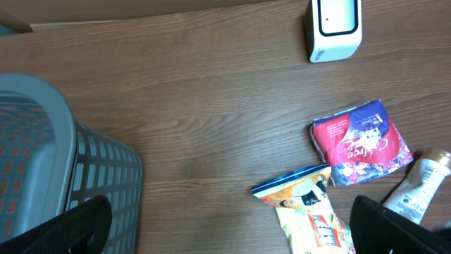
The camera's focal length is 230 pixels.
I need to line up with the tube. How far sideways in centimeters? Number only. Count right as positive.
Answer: 31.3
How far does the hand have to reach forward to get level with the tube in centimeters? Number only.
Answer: 22.6
